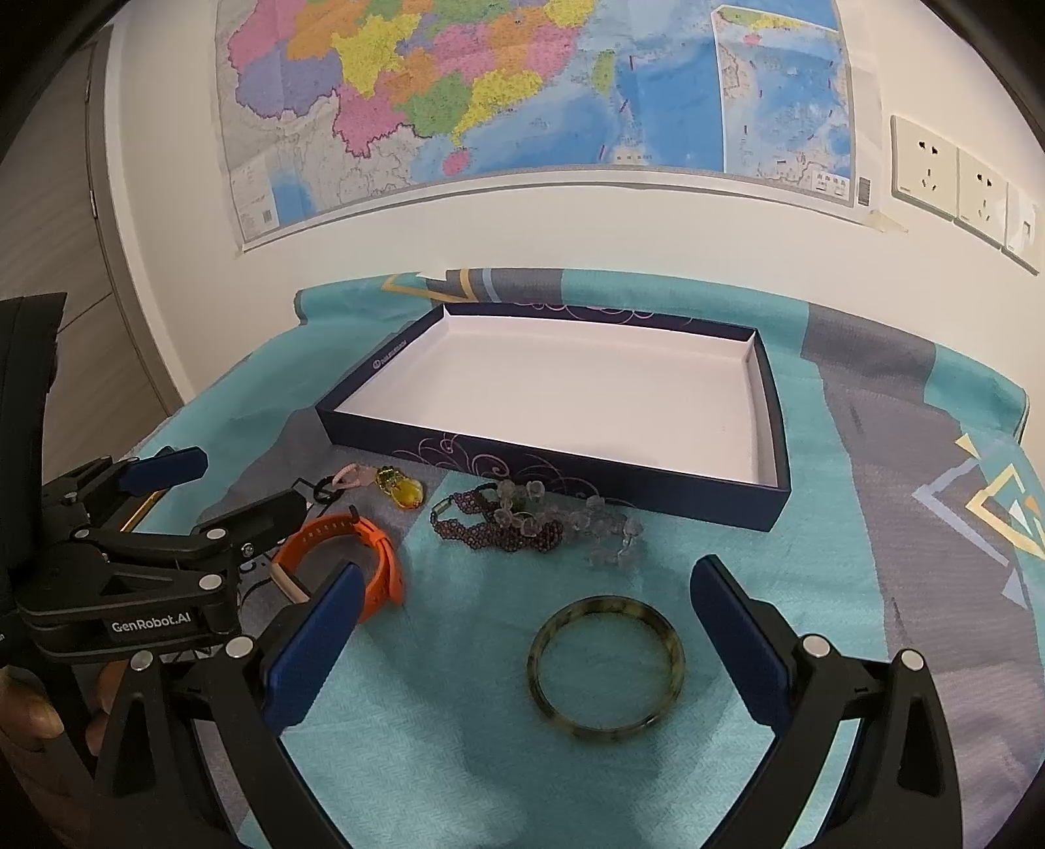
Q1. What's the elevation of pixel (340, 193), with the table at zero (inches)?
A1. 6.7 in

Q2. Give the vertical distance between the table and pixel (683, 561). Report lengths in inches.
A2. 0.0 in

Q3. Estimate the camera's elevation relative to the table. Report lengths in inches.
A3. 6.3 in

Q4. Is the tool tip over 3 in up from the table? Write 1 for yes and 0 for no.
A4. 0

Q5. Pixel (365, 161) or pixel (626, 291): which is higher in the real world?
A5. pixel (365, 161)

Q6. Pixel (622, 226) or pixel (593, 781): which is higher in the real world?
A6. pixel (622, 226)

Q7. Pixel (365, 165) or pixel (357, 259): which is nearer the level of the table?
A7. pixel (357, 259)

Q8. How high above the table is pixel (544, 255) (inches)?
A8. 2.2 in

